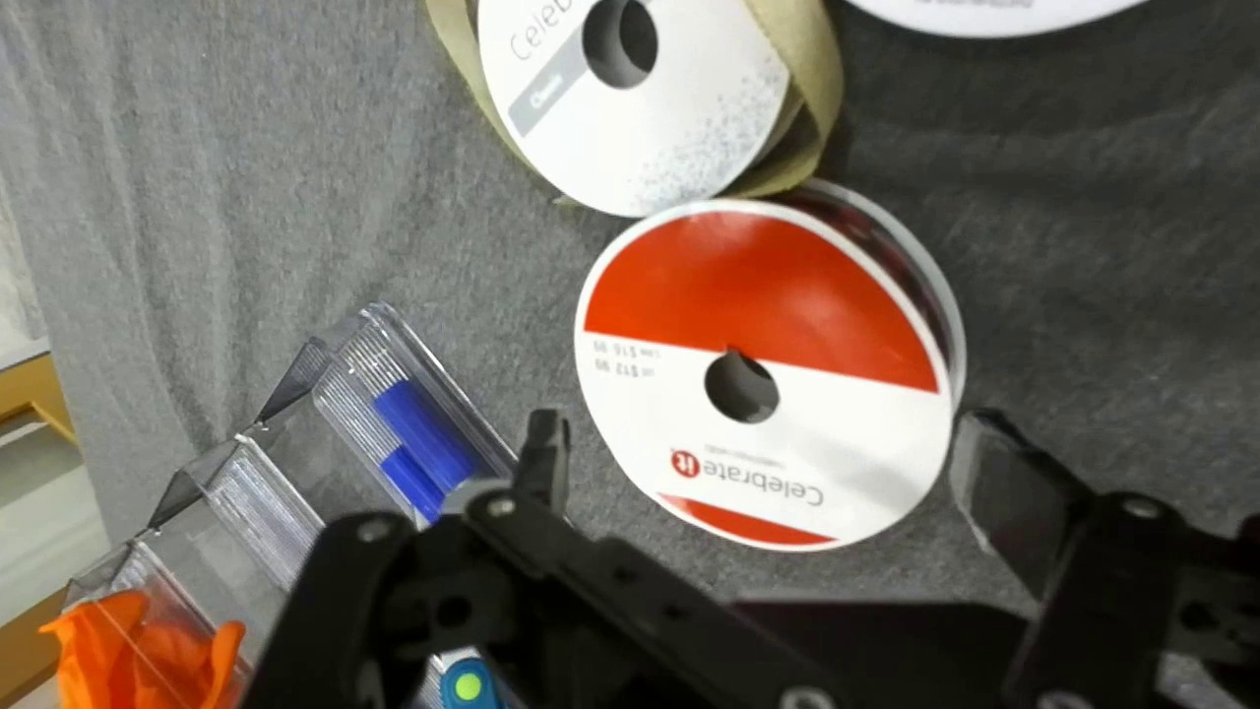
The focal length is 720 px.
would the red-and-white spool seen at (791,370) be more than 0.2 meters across No
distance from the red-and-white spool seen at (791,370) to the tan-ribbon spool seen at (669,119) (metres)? Roughly 0.07 meters in a straight line.
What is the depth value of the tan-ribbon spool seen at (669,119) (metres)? Its depth is about 0.17 meters.
